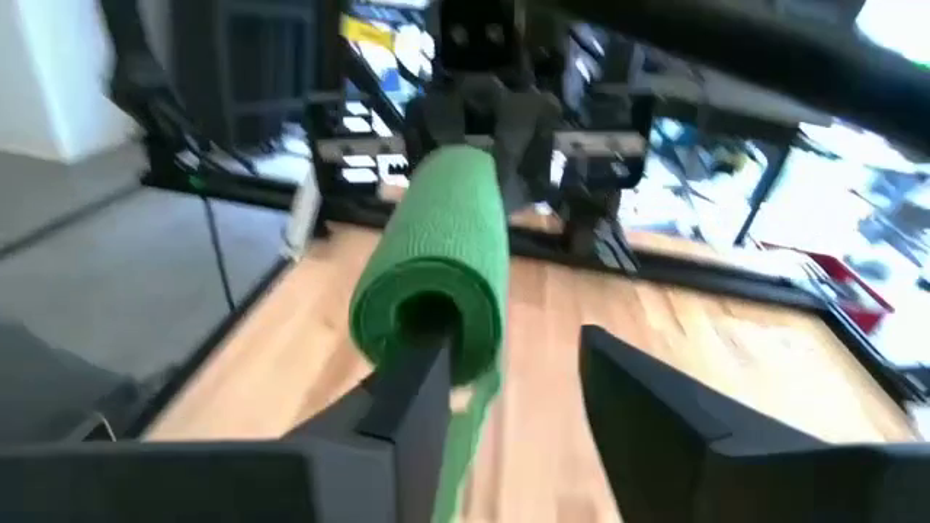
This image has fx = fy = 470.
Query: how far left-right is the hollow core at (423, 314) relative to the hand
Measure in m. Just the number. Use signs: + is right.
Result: -0.022
